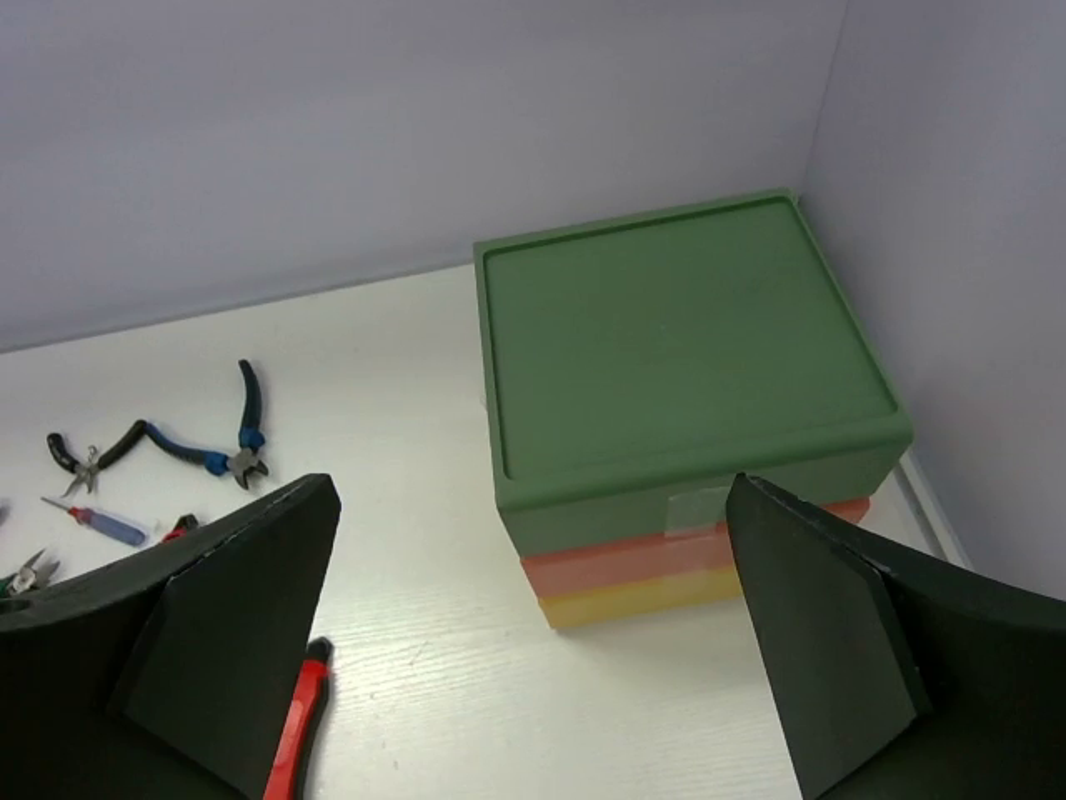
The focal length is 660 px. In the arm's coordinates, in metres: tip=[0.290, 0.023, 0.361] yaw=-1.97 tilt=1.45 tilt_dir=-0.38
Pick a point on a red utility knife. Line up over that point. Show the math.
Red utility knife: pixel (312, 687)
Where the gripper would land: (601, 724)
Gap right in the picture: about -0.206 m
Gap up in the picture: about 0.024 m
Picture right, in the arm's axes = (cos(yaw), sin(yaw)) = (cos(-1.97), sin(-1.97)) = (-0.389, -0.921)
Picture up, in the arm's axes = (-sin(yaw), cos(yaw)) = (0.921, -0.389)
Move = gap right * picture right + gap up * picture up = -0.206 * (-0.389, -0.921) + 0.024 * (0.921, -0.389) = (0.102, 0.180) m
Goal = tip + move = (0.290, 0.023) + (0.102, 0.180) = (0.392, 0.203) m
Length of the move = sqrt(0.102^2 + 0.180^2) = 0.207 m
Lined up before the move (within 0.02 m)? 0.207 >= 0.02, so no
